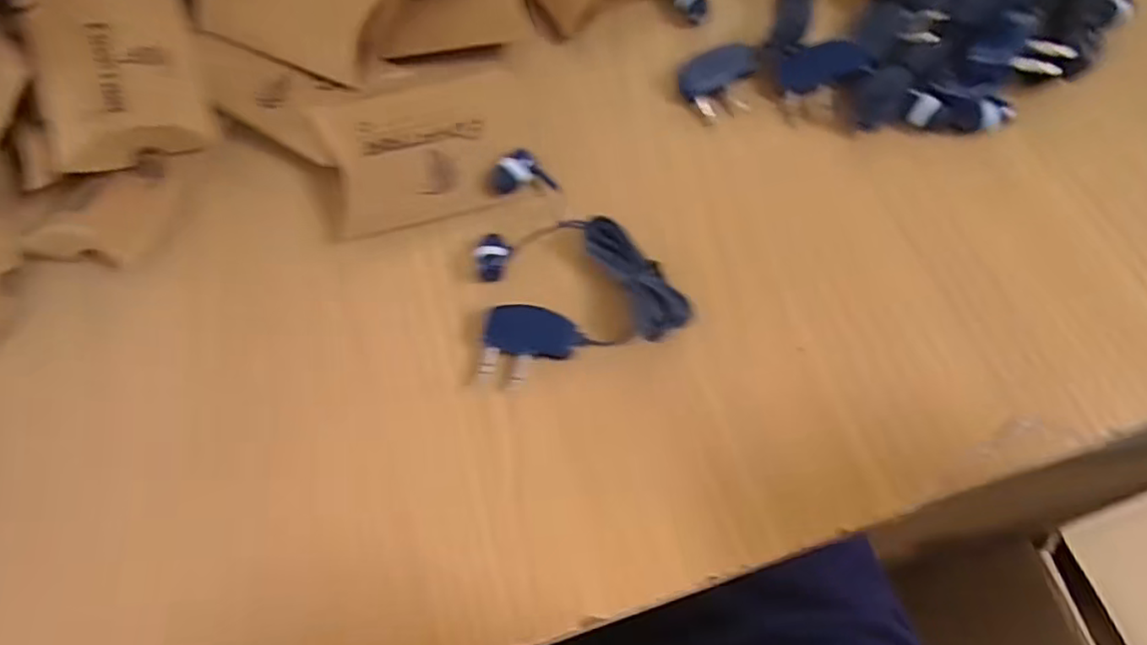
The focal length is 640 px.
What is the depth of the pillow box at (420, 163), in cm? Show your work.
Edges: (337, 169), (528, 129)
Actual size ≈ 8.0 cm
Size in pixels = √((528 - 337)² + (169 - 129)²) = 195 px
Depth = focal length × actual size / size in pixels = 640 × 8.0 / 195 = 26.3 cm
